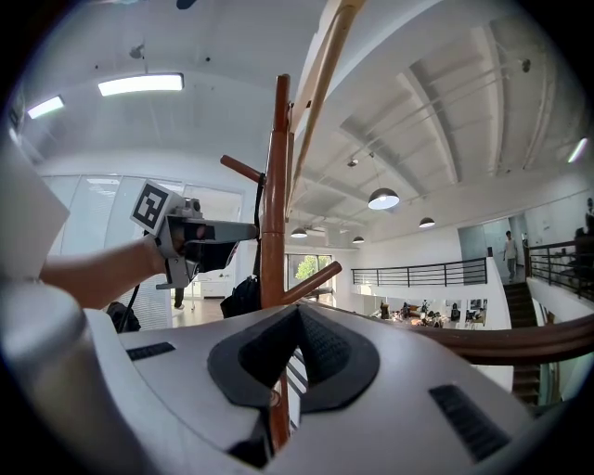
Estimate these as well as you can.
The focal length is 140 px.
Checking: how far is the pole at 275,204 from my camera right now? 0.6 feet
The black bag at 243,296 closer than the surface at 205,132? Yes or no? Yes
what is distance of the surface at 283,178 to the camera 0.7 feet
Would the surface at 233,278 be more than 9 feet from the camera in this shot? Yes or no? No
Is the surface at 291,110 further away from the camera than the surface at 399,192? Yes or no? No
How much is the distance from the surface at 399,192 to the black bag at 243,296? 17.4 feet
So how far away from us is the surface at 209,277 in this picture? 11.5 feet
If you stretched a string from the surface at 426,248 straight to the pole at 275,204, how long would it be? 19.2 feet
